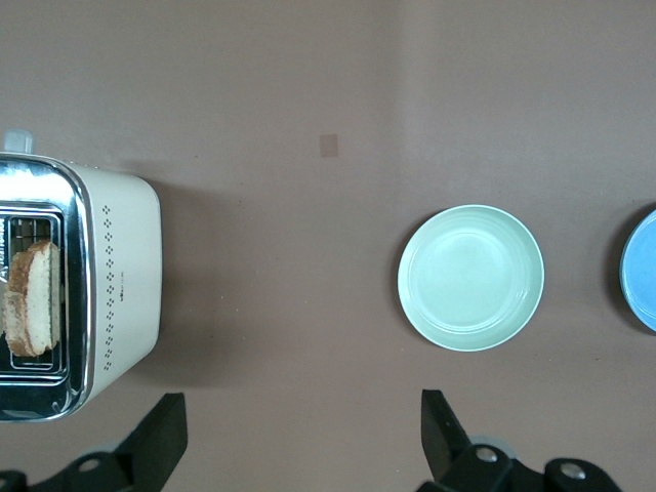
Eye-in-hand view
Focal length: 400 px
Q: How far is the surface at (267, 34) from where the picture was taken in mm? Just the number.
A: 515
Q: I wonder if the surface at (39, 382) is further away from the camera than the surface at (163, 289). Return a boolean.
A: false
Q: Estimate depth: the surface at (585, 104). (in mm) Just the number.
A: 537
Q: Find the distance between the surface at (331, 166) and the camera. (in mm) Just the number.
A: 534
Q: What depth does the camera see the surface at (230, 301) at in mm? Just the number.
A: 546
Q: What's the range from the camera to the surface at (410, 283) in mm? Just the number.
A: 538
